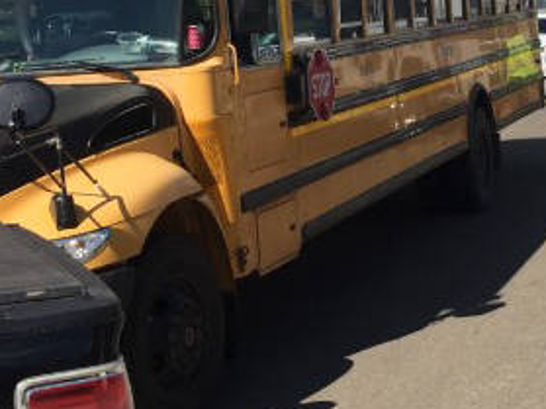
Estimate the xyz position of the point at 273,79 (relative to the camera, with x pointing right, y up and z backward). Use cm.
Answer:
(0, 65, -675)

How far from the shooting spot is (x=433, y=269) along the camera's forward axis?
9.05 metres

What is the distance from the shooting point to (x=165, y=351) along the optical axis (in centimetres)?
560

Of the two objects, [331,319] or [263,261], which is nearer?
[263,261]

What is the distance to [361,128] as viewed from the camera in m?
8.11

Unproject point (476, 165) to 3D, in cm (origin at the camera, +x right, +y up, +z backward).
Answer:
(176, 34, -1113)

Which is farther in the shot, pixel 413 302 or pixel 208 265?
pixel 413 302

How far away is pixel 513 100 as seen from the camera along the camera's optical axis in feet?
41.3

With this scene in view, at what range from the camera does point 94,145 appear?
17.9 feet

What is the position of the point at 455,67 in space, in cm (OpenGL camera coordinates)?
(148, 111, -1042)

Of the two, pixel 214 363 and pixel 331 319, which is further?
pixel 331 319

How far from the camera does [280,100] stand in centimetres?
685

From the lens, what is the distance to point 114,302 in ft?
8.71

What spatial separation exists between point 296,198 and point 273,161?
0.38m

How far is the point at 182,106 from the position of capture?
5.95 metres

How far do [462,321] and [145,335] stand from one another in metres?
2.59

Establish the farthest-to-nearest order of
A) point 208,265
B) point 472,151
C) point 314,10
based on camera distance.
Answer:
point 472,151 > point 314,10 > point 208,265

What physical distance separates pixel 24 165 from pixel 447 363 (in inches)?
99.0

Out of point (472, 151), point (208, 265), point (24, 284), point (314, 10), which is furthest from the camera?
point (472, 151)

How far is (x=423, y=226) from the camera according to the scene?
10.9 m

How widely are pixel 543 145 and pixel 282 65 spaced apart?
381 inches

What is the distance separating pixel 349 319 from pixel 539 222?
11.4ft

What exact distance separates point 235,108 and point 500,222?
511cm
